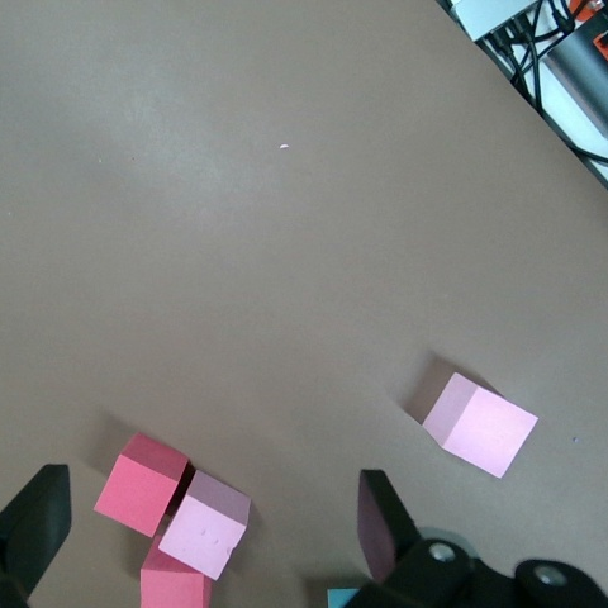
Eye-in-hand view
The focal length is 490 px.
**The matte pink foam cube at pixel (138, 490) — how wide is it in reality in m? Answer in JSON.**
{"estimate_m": 0.060}

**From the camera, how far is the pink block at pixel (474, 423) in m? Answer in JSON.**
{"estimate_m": 0.423}

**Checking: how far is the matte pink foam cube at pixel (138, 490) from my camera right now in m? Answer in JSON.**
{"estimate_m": 0.445}

